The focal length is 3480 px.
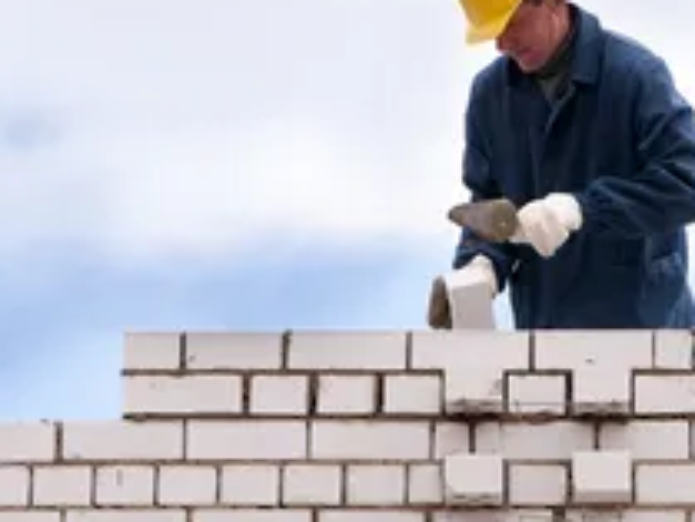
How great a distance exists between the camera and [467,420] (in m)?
10.3

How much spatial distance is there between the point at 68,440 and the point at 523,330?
4.65ft

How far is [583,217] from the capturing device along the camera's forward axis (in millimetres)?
10866

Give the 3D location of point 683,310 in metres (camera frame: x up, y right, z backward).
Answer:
(-0.17, 1.11, -11.44)

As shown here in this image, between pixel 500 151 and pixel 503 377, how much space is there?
1.28m

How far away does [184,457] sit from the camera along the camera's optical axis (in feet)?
34.0

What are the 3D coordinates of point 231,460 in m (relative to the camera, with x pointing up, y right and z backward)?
(-0.59, -0.34, -10.33)

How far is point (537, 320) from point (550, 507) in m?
1.18

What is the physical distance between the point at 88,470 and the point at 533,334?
1.38m

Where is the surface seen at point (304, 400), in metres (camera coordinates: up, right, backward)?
(-0.41, -0.13, -10.35)

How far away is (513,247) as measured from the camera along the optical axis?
11.3 m

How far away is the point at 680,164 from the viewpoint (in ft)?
35.9

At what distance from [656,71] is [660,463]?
151 centimetres

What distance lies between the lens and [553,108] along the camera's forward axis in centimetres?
1118

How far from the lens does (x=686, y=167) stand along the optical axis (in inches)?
431

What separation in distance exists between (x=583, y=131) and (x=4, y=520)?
2260mm

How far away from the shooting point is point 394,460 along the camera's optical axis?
1029 centimetres

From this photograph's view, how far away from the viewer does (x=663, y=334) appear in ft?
33.7
